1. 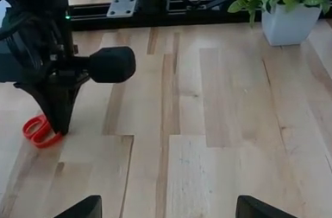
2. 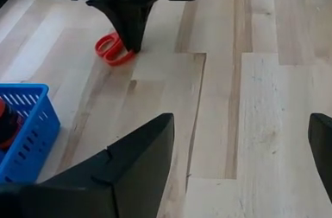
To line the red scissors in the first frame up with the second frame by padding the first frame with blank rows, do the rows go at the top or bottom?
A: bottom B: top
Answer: A: bottom
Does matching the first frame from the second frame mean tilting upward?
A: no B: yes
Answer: B: yes
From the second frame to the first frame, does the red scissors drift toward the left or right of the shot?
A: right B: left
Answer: B: left
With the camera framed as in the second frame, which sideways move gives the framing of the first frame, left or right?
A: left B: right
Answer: B: right
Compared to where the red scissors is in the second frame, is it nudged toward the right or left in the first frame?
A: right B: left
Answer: B: left
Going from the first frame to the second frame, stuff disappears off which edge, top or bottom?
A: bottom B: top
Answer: B: top
